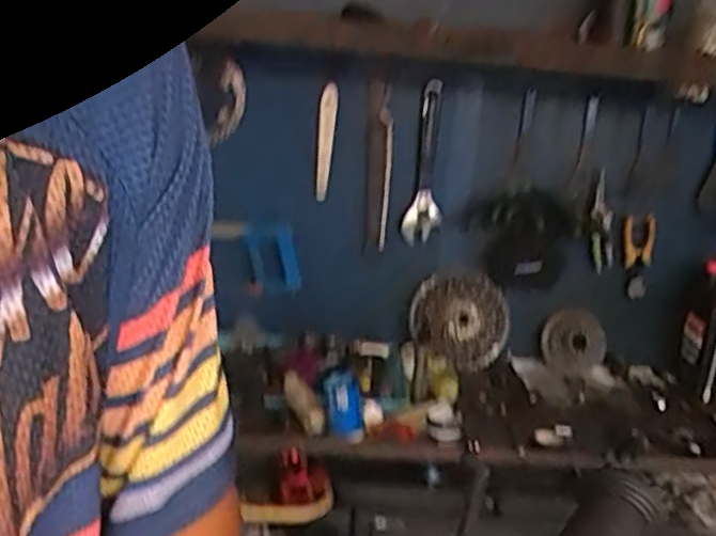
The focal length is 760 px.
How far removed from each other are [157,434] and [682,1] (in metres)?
1.24

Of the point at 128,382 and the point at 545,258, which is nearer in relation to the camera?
the point at 128,382

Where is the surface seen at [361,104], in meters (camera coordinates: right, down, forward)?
(0.007, -0.299, 1.392)

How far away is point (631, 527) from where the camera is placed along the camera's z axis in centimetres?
32.0

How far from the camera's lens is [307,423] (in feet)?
3.81

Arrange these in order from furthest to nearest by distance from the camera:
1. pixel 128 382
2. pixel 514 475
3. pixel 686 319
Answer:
pixel 686 319
pixel 514 475
pixel 128 382

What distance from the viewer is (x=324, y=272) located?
1435 millimetres

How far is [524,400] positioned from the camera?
1412mm

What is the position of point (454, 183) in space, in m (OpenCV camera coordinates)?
(0.181, -0.159, 1.425)

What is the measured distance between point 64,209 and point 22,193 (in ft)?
0.08

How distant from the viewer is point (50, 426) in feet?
0.92

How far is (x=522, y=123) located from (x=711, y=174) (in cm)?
43.1

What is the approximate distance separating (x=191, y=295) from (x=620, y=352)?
1.33 m

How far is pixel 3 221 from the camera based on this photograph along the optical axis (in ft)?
0.82

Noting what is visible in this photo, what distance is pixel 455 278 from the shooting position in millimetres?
1487

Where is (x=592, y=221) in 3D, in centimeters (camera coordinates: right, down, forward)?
(44.0, -8.7, 142.9)

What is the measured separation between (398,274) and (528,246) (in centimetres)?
25.3

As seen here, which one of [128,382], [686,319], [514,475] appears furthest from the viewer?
[686,319]

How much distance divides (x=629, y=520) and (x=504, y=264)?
1.18 m

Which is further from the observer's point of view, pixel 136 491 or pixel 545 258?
pixel 545 258

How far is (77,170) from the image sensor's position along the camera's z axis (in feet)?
0.92

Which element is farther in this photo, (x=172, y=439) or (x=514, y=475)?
(x=514, y=475)

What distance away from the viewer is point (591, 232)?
141.9cm
